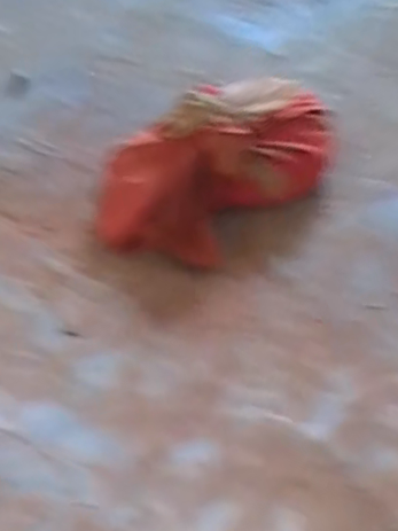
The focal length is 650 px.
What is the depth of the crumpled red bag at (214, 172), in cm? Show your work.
Edge pixels: (110, 246), (310, 91)
Physical size ≈ 25.0 cm
Apparent size = √((310 - 110)² + (246 - 91)²) = 253 px
Depth = focal length · physical size / apparent size = 650 · 25.0 / 253 = 64.2 cm
